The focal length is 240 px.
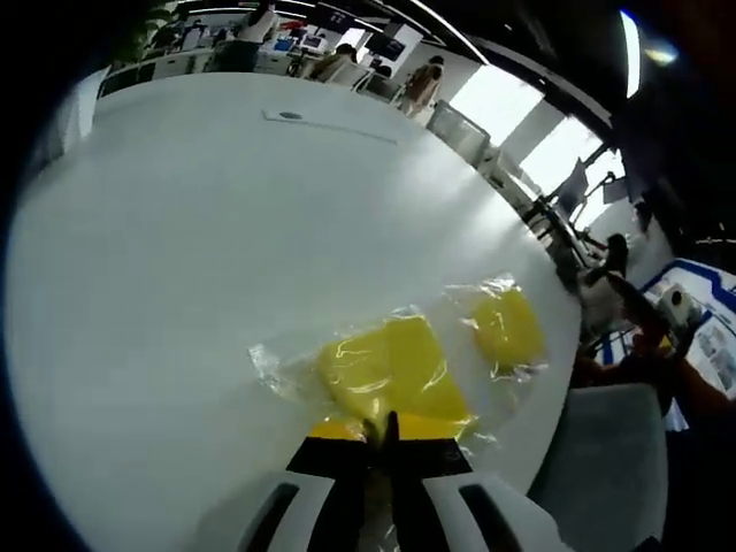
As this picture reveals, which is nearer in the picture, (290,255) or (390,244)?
(290,255)

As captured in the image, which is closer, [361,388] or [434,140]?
[361,388]

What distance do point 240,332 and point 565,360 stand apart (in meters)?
0.432

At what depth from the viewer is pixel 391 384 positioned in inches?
4.02

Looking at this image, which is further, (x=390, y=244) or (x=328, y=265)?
(x=390, y=244)

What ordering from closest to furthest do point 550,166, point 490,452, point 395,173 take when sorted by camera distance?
point 490,452 → point 395,173 → point 550,166

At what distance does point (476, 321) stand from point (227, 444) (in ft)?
0.655

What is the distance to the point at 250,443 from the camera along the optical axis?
86 millimetres

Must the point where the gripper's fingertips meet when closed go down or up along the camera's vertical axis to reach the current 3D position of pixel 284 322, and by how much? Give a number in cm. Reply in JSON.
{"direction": "up", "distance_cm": 3.7}

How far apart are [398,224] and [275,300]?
152 millimetres

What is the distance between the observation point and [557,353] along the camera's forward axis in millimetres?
298

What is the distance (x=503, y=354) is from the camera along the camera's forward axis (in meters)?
0.194

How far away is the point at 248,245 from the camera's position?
140mm

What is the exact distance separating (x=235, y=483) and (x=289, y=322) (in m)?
0.093

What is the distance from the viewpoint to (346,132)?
1.067 ft

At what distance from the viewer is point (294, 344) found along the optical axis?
0.411 ft

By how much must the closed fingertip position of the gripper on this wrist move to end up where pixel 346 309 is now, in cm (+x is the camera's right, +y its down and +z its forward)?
(-1.9, -4.3, 3.1)

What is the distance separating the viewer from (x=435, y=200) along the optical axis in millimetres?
329

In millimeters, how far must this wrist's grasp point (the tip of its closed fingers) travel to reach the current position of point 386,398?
27

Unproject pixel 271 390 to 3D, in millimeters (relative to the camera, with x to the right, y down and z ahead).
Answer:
(-54, 46, 106)

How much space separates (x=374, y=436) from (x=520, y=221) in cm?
75.6

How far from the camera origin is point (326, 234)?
0.593 ft

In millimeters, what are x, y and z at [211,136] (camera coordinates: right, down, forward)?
(-183, -174, 169)

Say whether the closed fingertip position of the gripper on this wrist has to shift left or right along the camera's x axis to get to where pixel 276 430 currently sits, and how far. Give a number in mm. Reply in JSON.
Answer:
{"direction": "left", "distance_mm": 47}

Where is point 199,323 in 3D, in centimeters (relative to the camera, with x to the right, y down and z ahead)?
(-9.4, 1.3, 10.1)

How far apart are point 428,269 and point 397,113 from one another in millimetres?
779

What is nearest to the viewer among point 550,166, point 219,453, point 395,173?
point 219,453
